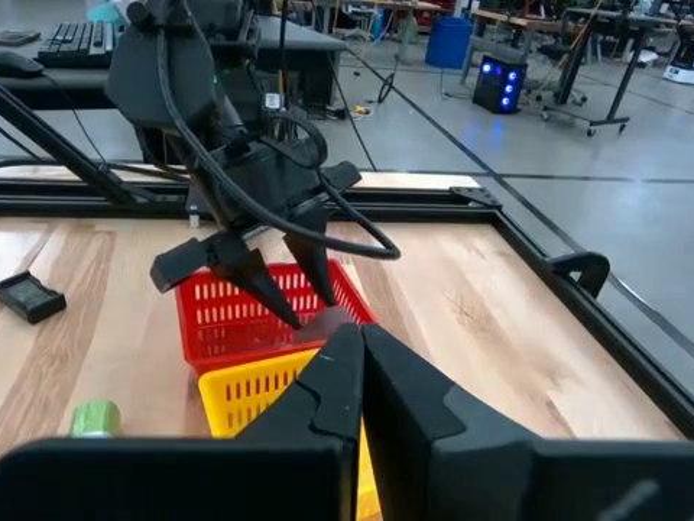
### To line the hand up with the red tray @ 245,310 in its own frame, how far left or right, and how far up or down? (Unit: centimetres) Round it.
You'd move 8 centimetres left and 14 centimetres down.

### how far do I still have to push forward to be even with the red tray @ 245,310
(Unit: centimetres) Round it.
Estimated 30 centimetres.

